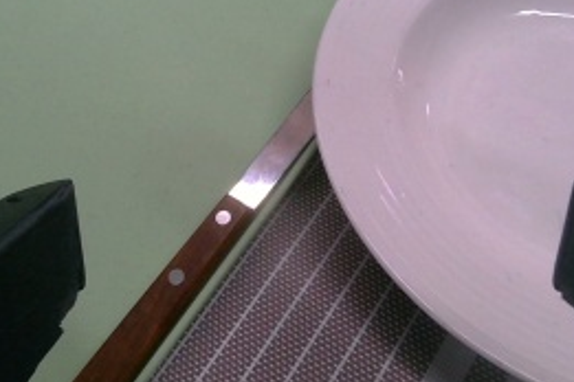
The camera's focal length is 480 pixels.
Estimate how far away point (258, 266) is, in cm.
18.4
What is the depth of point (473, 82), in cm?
20.1
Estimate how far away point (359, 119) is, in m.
0.174
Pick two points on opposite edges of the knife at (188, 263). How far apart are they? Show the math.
True span ≈ 1.5 cm
Edge pixels: (177, 254), (207, 279)
Span in the image = sqrt((207 - 177)^2 + (279 - 254)^2) = 39 px
